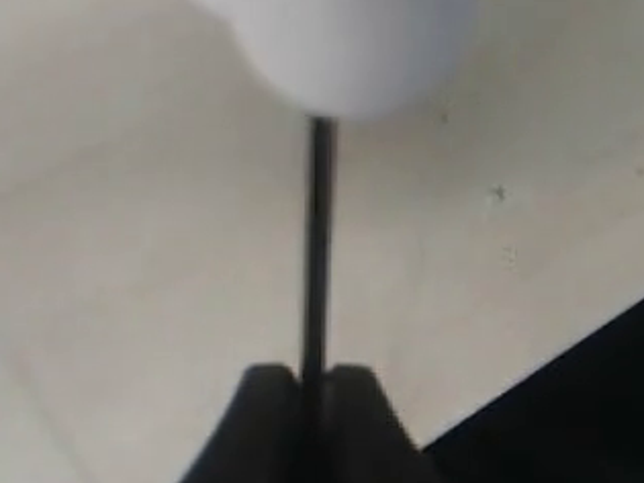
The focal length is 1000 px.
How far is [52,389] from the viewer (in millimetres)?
165

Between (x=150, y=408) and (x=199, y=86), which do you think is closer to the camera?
(x=199, y=86)

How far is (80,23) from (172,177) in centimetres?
2.9

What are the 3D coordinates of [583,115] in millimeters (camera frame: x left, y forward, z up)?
(-51, 196, 25)

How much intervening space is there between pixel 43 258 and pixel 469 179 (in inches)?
3.14

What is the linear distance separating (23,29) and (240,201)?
4.6 cm

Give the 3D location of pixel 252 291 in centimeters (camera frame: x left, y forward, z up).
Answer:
(1.2, 17.6, -0.9)

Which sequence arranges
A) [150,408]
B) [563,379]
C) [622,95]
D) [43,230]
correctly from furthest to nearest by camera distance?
[563,379] > [622,95] > [150,408] > [43,230]

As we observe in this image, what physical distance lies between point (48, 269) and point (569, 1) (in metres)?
0.10

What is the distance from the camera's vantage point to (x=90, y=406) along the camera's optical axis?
170 mm

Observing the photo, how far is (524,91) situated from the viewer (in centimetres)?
18.7

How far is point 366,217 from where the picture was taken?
182 millimetres

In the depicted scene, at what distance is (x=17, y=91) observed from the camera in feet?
0.47

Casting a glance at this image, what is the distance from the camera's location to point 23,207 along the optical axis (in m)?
0.15

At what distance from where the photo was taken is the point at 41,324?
0.16 m

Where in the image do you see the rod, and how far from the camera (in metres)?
(319, 217), 0.177 metres

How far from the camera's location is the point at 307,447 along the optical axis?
102 millimetres

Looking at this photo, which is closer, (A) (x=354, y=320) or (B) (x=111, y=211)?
(B) (x=111, y=211)
